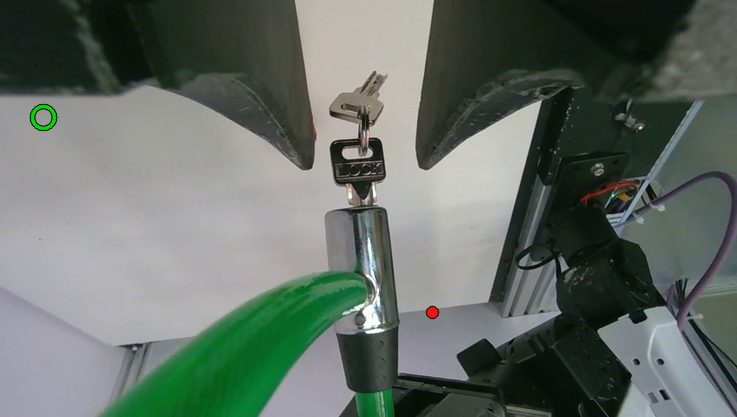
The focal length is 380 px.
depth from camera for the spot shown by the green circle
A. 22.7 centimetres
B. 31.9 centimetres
B
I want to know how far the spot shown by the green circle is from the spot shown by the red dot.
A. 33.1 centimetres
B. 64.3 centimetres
B
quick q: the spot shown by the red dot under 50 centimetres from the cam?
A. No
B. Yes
A
